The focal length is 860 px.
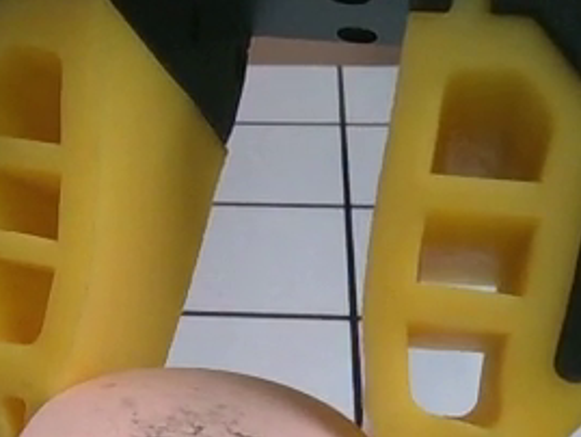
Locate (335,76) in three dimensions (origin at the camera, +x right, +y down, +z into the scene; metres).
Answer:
(0.031, -0.101, 0.649)

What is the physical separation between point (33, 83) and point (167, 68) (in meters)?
0.019

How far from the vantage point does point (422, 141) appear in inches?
3.35

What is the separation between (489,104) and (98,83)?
0.040 metres

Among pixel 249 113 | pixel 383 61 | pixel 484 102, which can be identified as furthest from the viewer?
pixel 383 61

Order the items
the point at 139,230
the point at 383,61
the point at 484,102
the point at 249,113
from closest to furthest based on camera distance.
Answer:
the point at 484,102 < the point at 139,230 < the point at 249,113 < the point at 383,61

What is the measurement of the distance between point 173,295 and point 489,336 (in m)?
0.051

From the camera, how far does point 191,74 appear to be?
11.6 centimetres

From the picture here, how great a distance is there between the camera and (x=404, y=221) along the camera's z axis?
86mm

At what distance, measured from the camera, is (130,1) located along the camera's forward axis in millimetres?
96

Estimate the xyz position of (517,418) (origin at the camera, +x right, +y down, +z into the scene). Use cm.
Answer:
(2.3, 2.0, 8.7)

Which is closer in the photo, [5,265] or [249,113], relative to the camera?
[5,265]

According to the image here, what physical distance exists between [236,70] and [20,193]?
0.048 m

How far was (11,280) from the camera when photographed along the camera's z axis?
10.0cm

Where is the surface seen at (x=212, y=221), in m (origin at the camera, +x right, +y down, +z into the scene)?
(-0.045, 0.002, 0.490)

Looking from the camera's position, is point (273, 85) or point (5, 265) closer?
point (5, 265)

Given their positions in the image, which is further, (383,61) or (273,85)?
(383,61)

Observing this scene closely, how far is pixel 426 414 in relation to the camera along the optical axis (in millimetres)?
89

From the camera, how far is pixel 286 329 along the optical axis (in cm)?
41.4

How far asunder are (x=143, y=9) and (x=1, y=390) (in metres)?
0.048

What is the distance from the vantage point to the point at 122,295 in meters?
0.105

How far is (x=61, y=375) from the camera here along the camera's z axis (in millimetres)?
97

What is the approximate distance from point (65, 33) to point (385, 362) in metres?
0.048
